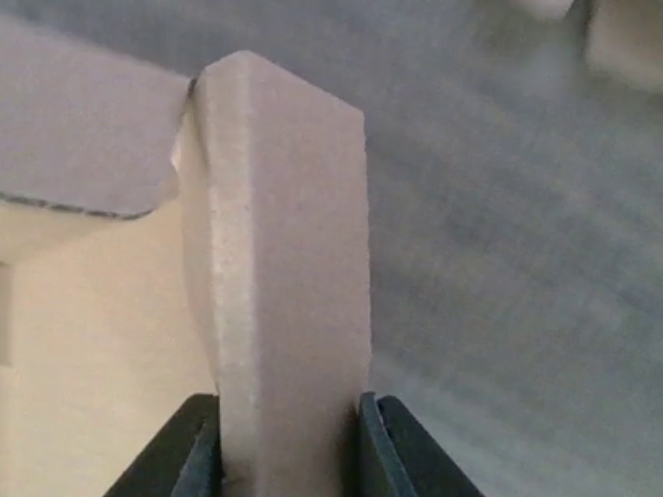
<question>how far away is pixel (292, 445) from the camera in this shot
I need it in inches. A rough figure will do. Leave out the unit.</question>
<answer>3</answer>
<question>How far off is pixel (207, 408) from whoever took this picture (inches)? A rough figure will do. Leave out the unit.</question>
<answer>3</answer>
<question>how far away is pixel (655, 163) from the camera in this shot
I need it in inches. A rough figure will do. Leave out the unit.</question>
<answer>10</answer>
